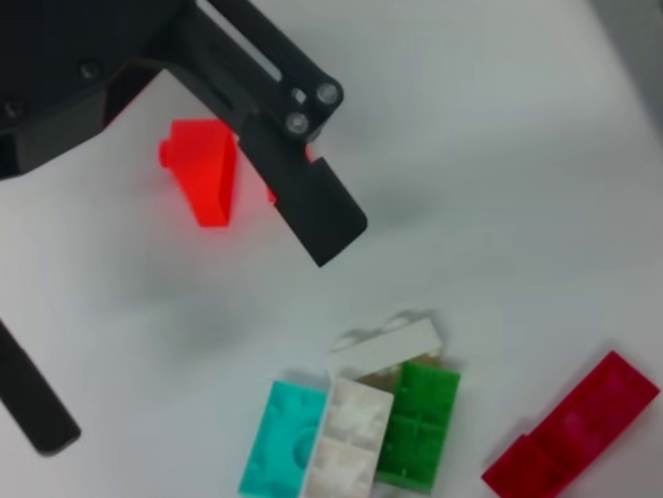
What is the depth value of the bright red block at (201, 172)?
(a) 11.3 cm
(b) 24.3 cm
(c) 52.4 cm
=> b
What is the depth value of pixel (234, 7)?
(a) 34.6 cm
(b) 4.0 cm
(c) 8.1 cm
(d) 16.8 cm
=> d
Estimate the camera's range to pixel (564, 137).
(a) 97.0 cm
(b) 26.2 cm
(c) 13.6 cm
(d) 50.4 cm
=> b
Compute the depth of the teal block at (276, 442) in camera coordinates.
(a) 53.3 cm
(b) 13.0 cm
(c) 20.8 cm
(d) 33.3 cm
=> c
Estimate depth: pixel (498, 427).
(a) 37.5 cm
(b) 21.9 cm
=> b
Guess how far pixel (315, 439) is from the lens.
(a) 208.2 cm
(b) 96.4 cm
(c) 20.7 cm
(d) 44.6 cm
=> c
